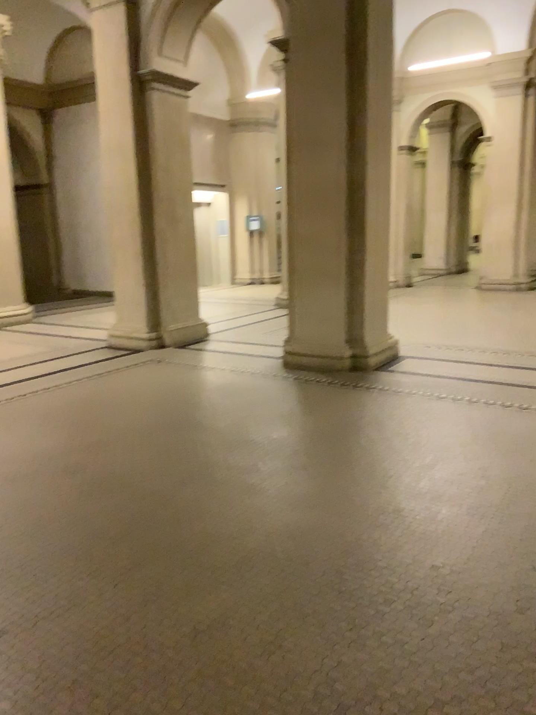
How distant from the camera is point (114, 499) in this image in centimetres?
313

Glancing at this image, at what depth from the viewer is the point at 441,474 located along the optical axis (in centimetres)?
337

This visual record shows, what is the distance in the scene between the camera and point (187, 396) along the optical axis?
4.96 m

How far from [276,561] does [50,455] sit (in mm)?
1926

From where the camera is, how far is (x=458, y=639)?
6.60ft

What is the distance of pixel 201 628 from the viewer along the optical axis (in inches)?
82.8

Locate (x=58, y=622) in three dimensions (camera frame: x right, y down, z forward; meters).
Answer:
(-0.76, 0.99, 2.16)

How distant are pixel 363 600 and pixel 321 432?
75.4 inches

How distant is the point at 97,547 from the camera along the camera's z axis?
105 inches

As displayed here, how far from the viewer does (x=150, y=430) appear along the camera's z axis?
13.8 feet

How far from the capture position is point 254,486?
329 centimetres

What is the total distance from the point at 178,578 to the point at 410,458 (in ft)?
5.77

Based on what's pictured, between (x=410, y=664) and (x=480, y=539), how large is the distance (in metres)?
0.91

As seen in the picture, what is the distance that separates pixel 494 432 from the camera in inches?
158

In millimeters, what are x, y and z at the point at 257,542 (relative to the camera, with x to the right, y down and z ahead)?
(-45, 867, 2684)

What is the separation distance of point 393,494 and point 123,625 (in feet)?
5.16

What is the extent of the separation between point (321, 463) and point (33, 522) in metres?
1.62

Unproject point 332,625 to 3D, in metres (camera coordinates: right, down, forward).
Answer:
(0.23, 0.97, 2.10)
